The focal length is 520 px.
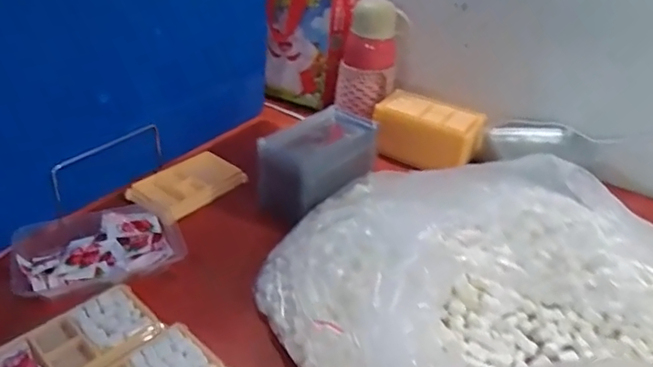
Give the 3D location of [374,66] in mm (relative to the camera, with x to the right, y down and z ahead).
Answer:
(76, -185, 824)

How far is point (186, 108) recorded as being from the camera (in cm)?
69.0

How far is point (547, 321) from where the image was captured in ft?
1.76

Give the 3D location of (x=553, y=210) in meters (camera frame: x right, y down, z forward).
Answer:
(0.243, 0.028, 0.573)

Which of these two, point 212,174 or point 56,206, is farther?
point 212,174

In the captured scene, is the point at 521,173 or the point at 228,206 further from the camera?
the point at 228,206

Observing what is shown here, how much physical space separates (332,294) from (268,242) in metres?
0.16

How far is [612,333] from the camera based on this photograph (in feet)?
1.68

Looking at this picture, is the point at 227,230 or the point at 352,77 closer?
the point at 227,230

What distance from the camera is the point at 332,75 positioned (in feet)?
2.91

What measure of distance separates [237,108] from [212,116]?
0.179ft

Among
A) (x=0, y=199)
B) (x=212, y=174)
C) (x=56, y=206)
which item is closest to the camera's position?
(x=0, y=199)

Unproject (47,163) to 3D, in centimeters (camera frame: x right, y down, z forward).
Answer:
(-30.1, -2.1, 55.2)

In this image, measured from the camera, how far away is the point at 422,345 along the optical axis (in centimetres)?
43.0

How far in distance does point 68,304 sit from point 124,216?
0.13 metres

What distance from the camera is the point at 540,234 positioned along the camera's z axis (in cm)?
56.9

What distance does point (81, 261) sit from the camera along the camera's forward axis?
53.7 cm

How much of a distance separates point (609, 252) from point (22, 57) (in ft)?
1.90

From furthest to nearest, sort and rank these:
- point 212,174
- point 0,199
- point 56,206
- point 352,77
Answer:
point 352,77
point 212,174
point 56,206
point 0,199

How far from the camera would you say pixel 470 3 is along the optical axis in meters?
0.80

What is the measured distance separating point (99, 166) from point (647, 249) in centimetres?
61.4

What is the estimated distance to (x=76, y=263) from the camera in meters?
0.54

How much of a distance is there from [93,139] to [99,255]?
0.14 m
